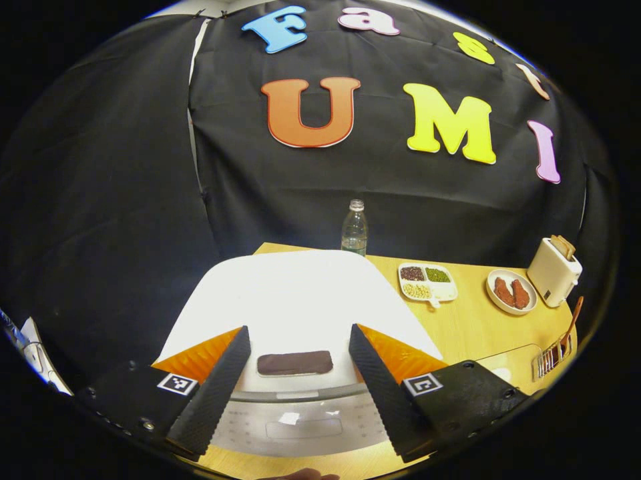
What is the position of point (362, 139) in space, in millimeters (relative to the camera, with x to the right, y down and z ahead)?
(130, -345, 572)

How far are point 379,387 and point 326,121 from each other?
696mm

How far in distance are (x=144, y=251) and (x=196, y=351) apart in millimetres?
663

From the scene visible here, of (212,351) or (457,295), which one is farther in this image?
(457,295)

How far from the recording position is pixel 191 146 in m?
0.603

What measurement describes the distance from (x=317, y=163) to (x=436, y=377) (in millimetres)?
657

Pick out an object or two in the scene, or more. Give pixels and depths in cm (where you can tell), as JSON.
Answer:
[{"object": "plate", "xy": [510, 292]}, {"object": "table", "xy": [470, 327], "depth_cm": 35.7}, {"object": "toaster", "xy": [553, 270]}, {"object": "bottle", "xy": [354, 230], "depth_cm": 47.6}]

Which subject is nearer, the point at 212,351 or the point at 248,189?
the point at 212,351

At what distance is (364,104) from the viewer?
51.7 cm

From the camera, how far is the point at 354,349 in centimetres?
13.5

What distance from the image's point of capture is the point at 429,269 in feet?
1.777

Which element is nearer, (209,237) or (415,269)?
(415,269)

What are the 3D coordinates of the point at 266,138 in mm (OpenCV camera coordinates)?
(-170, -375, 602)

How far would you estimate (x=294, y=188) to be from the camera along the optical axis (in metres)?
0.671

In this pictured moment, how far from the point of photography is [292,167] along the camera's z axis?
2.101 feet

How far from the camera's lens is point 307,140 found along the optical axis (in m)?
0.595

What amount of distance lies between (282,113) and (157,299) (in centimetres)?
85.2

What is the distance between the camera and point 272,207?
711 mm
